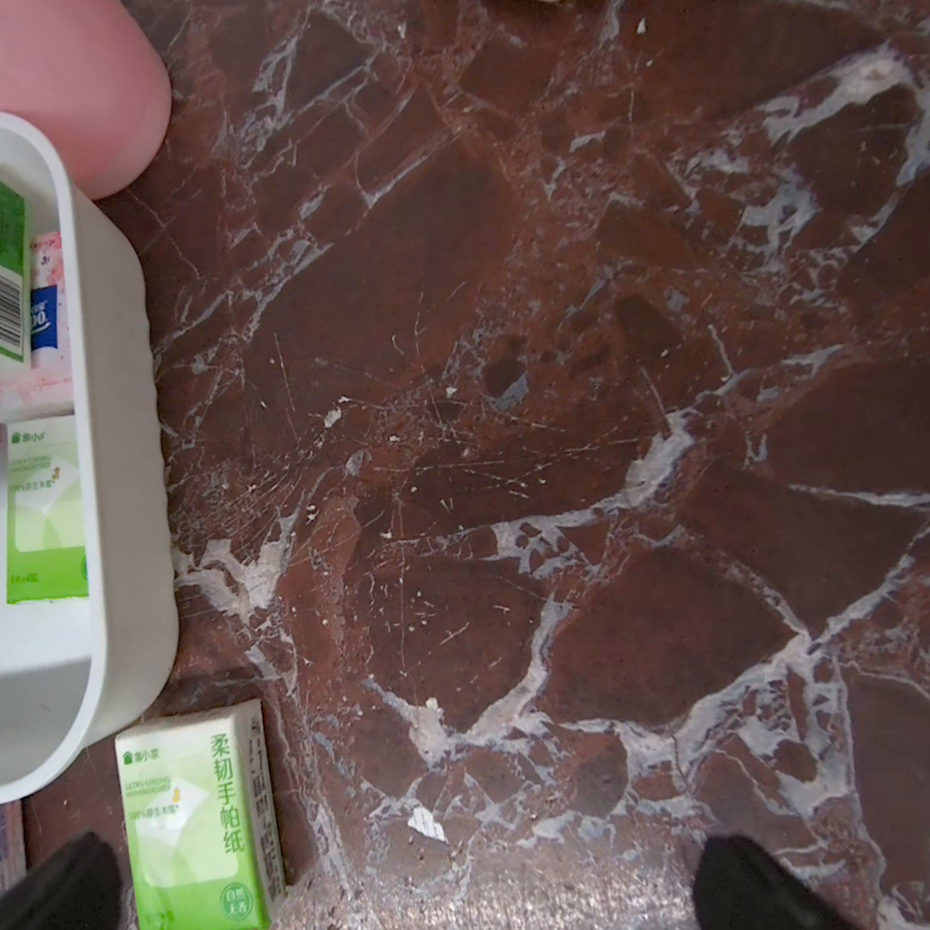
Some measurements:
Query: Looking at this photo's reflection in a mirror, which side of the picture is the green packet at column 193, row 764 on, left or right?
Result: right
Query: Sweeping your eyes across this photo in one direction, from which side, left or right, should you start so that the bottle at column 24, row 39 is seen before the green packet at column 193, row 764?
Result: left
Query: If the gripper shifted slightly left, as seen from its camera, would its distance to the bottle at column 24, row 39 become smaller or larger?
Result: smaller
